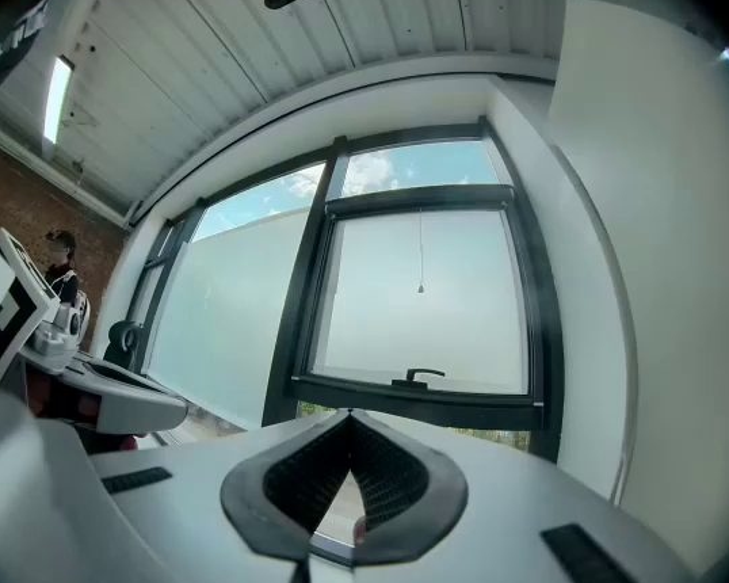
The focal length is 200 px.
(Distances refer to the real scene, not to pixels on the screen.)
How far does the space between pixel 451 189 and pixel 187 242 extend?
2.202 meters

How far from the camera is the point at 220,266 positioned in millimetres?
1214

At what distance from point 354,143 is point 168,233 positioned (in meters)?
2.491

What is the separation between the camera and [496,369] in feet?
1.967

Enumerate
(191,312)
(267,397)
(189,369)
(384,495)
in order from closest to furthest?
(384,495) < (267,397) < (189,369) < (191,312)

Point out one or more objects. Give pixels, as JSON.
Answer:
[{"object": "cord bead", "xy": [422, 288]}]

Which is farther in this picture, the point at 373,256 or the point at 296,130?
the point at 296,130

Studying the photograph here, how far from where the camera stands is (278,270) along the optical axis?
1.009 m

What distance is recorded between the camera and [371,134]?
1.236 metres

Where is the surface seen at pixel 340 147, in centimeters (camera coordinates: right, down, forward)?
(-13.9, -93.8, 118.7)

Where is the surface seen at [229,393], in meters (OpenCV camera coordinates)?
(-0.672, 0.505, 0.822)

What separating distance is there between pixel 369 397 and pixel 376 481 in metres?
0.589

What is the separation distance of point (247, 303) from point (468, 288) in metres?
1.054

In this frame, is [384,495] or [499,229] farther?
[499,229]

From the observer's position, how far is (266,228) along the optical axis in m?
1.191

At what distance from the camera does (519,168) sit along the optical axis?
0.720 meters

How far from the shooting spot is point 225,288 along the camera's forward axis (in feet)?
3.626

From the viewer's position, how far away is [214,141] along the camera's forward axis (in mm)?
1253
